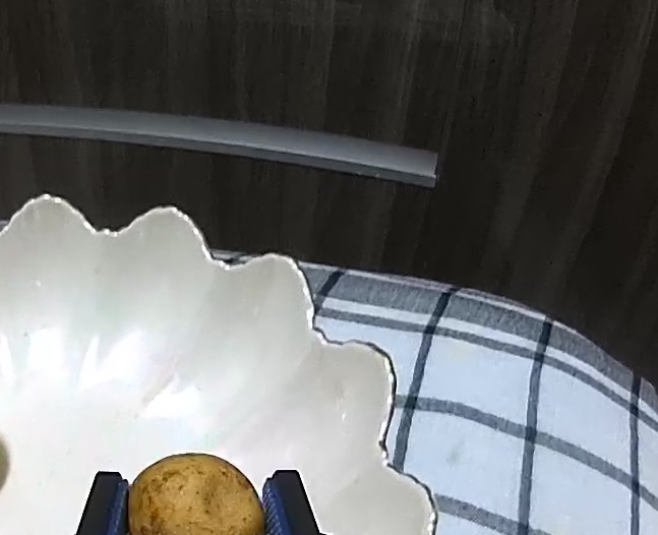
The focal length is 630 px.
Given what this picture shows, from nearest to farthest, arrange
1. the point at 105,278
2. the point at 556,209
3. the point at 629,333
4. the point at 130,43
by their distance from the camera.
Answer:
the point at 105,278 < the point at 130,43 < the point at 556,209 < the point at 629,333

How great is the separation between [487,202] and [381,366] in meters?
0.452

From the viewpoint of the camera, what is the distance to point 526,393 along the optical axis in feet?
1.012

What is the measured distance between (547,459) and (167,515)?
0.745 ft

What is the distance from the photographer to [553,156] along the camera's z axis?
1.959 ft

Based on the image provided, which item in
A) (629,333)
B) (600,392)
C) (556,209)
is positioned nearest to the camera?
(600,392)

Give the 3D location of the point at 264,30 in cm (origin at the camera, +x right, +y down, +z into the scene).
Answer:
(-5.2, -22.1, 55.4)

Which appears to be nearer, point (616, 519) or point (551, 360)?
point (616, 519)

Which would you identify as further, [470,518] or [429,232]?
[429,232]

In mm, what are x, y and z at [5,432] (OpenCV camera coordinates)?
(-141, 73, 244)

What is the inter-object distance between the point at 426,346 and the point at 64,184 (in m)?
0.514

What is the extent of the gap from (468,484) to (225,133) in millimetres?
457

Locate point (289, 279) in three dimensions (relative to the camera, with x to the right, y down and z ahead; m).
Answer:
(-0.016, 0.005, 0.260)

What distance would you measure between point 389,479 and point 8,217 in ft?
2.230

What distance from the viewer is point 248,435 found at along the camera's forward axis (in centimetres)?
25.3

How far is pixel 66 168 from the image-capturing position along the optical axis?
2.162 ft

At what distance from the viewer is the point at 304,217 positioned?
2.201ft

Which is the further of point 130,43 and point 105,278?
point 130,43

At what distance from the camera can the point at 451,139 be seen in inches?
23.71

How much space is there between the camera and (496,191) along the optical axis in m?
0.630

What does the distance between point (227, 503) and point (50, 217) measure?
0.218m

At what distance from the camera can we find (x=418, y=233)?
67.0cm

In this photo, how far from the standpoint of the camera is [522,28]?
0.525m
